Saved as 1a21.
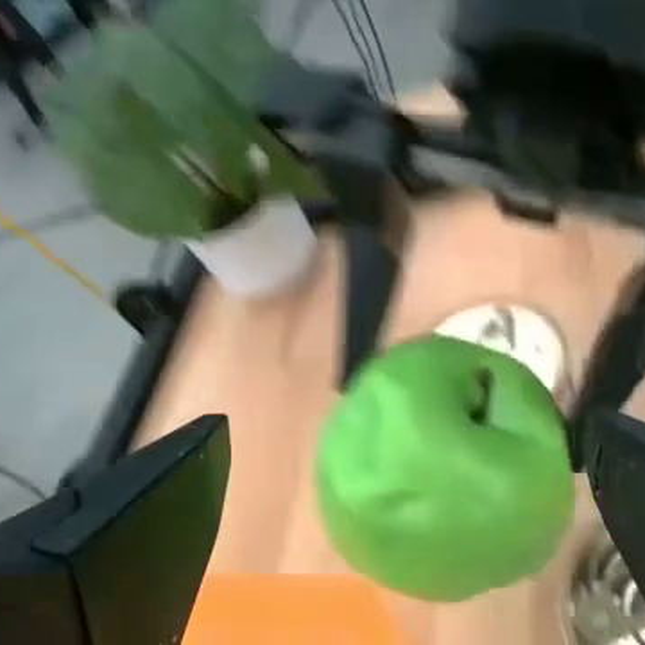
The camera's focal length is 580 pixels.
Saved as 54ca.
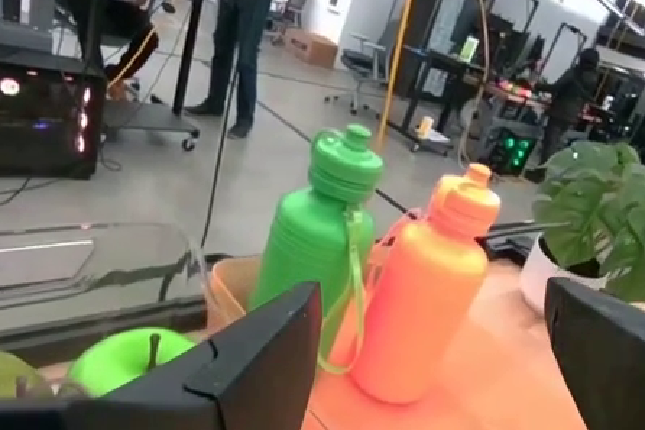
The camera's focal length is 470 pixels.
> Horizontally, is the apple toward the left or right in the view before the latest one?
right
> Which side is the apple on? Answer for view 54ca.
left
